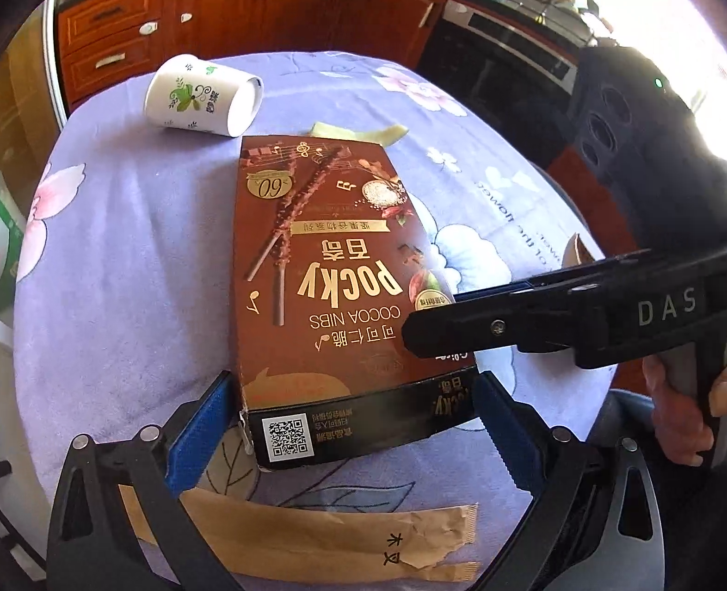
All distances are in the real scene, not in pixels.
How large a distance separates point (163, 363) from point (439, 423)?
0.125 meters

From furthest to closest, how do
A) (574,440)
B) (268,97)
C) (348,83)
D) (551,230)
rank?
1. (348,83)
2. (551,230)
3. (268,97)
4. (574,440)

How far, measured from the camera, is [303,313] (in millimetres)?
111

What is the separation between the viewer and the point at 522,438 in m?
0.069

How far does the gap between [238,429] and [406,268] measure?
0.106 meters

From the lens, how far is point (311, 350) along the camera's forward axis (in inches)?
4.13

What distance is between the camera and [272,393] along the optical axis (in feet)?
0.305

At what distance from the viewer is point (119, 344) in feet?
0.322

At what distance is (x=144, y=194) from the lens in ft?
0.457

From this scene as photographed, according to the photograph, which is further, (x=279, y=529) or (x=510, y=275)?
(x=510, y=275)

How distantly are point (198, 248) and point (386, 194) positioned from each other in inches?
4.40

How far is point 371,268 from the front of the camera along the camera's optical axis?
0.427 feet

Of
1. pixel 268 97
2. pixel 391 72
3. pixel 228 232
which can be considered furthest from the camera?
pixel 391 72

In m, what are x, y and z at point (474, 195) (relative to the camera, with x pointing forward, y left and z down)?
(0.235, -0.102, -0.092)

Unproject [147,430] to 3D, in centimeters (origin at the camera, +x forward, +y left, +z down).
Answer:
(6.0, 6.5, 4.1)

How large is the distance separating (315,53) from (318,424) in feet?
1.724

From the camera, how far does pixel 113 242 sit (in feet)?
0.388

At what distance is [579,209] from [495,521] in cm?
82.0

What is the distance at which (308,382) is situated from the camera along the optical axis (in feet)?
0.324

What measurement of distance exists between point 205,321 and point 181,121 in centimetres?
16.1

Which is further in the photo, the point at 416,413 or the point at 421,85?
the point at 421,85

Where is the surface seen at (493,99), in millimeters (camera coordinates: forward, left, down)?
(1504, -930, -1381)

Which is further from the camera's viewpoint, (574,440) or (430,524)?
(430,524)
